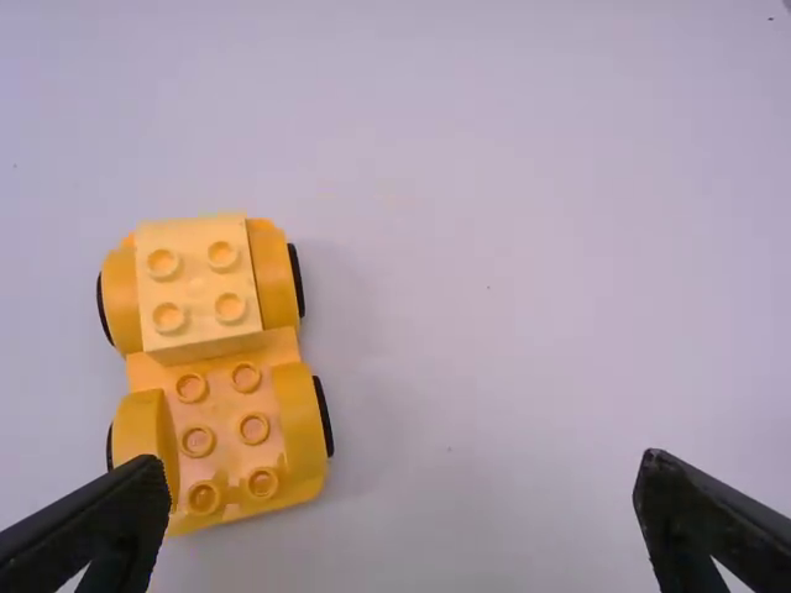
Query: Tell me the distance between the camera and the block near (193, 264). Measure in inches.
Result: 5.4 in.
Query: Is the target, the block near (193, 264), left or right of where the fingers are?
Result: Left.
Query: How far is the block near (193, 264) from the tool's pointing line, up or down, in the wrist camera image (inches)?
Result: Up: 0.9 in.
